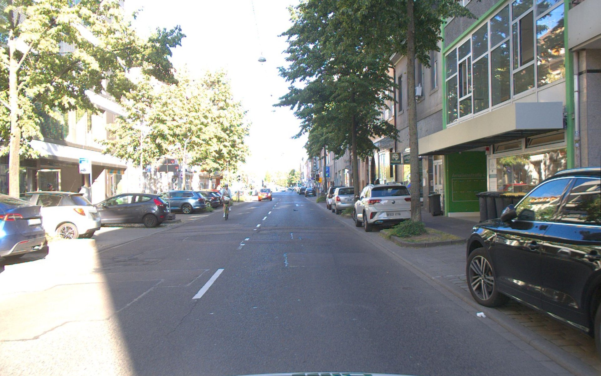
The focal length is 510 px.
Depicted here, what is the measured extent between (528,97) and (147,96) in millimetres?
17627

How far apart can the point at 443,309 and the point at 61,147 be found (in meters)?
25.8

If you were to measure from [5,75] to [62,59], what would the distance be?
60.9 inches

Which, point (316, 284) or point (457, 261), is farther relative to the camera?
point (457, 261)

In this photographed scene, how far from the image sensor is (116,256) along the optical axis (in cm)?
1201

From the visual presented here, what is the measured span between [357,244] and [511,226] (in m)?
7.60

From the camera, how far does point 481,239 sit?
6.81 meters

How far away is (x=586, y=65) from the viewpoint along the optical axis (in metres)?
11.6

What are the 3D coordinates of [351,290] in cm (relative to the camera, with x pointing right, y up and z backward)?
(69, -148, -746)

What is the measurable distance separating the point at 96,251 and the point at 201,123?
75.4 ft

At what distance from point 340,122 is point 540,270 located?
1980cm

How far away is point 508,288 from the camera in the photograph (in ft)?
19.5

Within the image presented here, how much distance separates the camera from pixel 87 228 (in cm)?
1517

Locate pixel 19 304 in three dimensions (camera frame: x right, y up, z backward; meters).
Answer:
(-4.02, -1.60, -7.11)

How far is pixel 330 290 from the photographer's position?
24.2ft

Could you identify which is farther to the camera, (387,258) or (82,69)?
(82,69)

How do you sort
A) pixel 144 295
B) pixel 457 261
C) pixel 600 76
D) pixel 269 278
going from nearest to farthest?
pixel 144 295 < pixel 269 278 < pixel 457 261 < pixel 600 76

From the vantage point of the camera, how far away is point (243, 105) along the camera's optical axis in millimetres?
47432

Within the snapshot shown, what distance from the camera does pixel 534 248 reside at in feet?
16.6

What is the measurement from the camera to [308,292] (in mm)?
7271

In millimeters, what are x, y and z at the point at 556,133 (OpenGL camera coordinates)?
(6528, 1268, -13149)

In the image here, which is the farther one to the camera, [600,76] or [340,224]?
[340,224]

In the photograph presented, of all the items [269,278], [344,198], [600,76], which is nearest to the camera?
[269,278]
